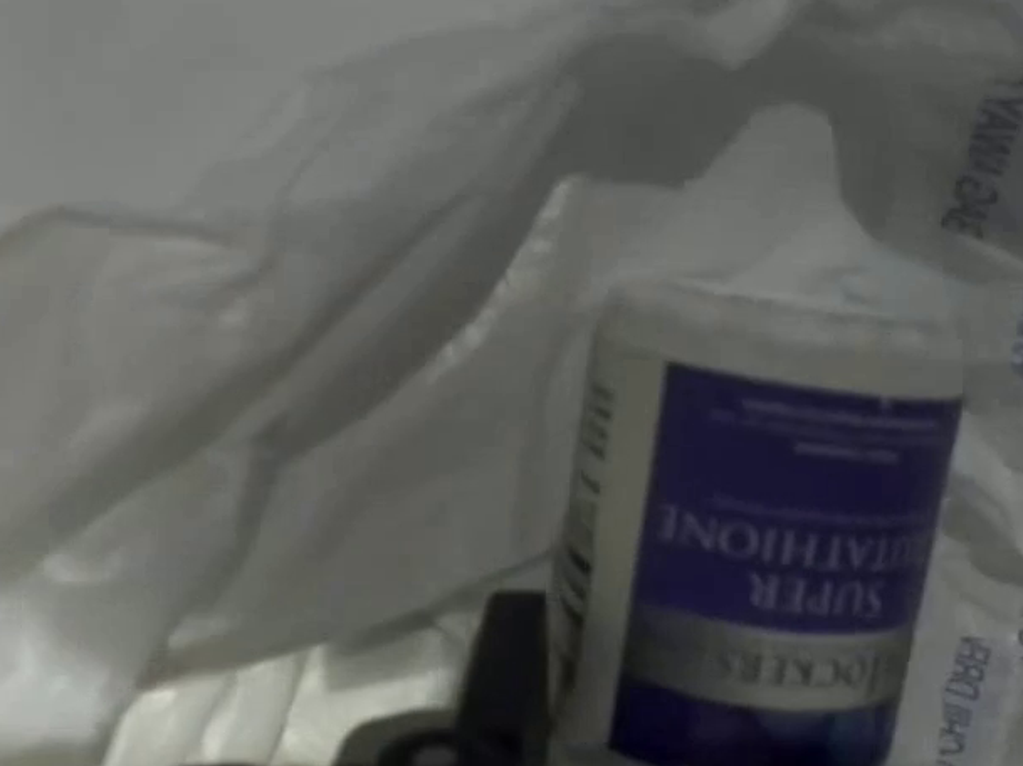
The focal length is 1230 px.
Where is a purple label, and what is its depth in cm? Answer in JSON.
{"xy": [766, 560], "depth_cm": 14.0}
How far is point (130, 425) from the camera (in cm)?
11.5
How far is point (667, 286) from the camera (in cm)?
15.2
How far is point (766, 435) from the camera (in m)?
0.14
